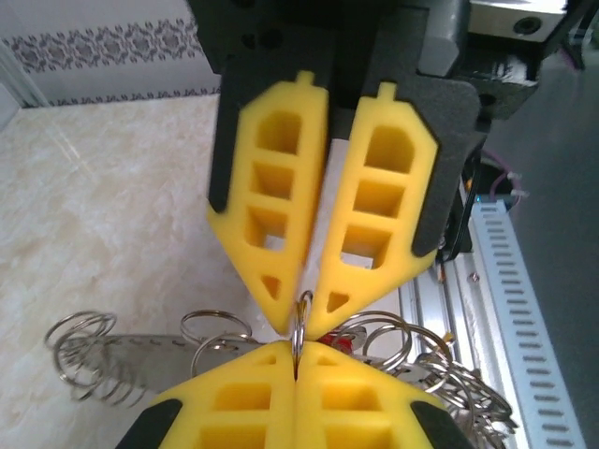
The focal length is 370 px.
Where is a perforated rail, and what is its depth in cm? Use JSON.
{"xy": [552, 427], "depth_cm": 29.1}
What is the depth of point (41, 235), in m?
0.51
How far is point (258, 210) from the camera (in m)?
0.09
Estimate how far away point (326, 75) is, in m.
0.09
